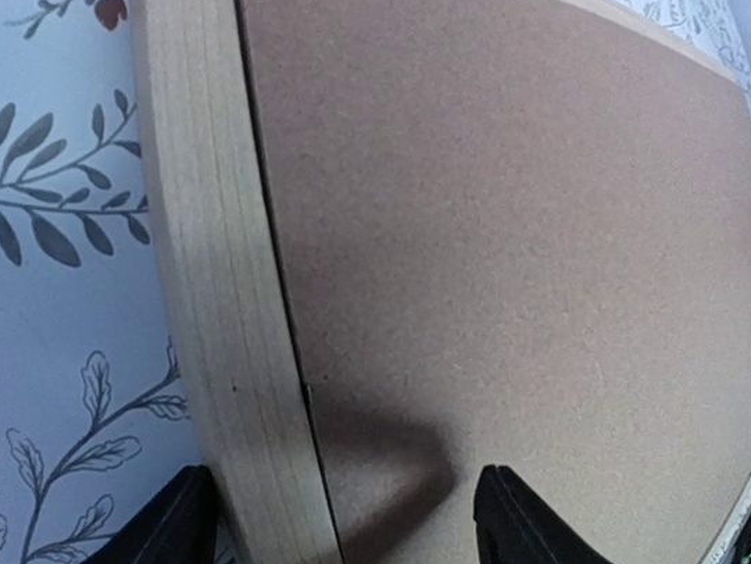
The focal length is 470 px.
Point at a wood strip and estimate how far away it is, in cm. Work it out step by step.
Pixel: (203, 178)
Endpoints: (162, 273), (273, 253)
Span in the image = sqrt((273 - 162)**2 + (273 - 253)**2) = 113 px
Physical span ~ 2.4 cm
Distance = focal length * physical span / span in the image = 470 * 2.4 / 113 = 10.0 cm
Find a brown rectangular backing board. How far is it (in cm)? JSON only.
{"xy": [518, 202], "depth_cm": 13.9}
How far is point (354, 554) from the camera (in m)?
0.101
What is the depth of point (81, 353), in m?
0.087
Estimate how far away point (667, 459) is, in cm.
17.5
